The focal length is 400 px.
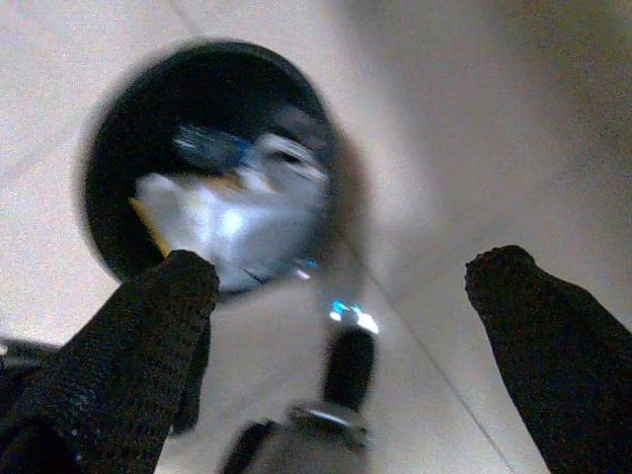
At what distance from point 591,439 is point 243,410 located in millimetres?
583

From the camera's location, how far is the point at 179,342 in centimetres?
8.0

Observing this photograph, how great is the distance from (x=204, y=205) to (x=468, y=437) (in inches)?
17.84

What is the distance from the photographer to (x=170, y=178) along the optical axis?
0.439 meters

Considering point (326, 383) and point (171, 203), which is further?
point (326, 383)

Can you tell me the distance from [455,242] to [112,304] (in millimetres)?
530

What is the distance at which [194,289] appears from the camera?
90 mm

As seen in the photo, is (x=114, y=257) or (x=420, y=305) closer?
(x=114, y=257)

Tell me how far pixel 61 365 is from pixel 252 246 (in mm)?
355

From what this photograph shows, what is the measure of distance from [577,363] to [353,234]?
1.679 ft

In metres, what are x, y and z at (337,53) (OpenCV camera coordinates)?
(0.029, -0.269, 0.594)

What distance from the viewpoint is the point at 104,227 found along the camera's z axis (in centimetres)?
38.5

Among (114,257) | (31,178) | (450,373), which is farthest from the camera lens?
(31,178)

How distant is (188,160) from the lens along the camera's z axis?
0.454m

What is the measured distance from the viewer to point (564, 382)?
0.223ft

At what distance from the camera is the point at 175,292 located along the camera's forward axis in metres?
0.081

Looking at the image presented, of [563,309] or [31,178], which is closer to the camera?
[563,309]

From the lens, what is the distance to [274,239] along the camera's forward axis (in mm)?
426

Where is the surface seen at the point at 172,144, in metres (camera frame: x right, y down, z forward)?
(-0.167, -0.101, 0.454)

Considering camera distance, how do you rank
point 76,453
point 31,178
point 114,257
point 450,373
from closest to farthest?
point 76,453 → point 114,257 → point 450,373 → point 31,178

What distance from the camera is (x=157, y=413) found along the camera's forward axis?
0.072 metres

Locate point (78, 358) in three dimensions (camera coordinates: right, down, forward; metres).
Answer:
(-0.037, 0.019, 0.061)

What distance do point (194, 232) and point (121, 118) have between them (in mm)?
133
